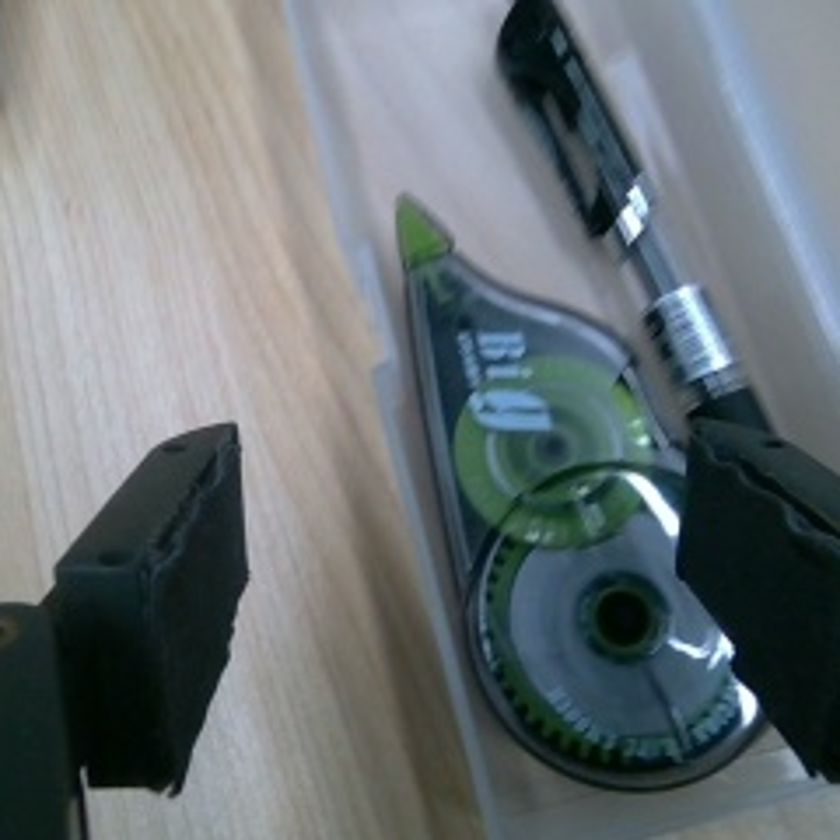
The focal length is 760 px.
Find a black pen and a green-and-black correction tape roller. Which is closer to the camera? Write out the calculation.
Black pen: at (544, 71), depth ≈ 14.5 cm
Green-and-black correction tape roller: at (603, 652), depth ≈ 11.2 cm
Comparison: 11.2 < 14.5
Answer: green-and-black correction tape roller
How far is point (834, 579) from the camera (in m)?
0.068
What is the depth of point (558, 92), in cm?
14.5
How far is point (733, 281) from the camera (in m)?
0.142
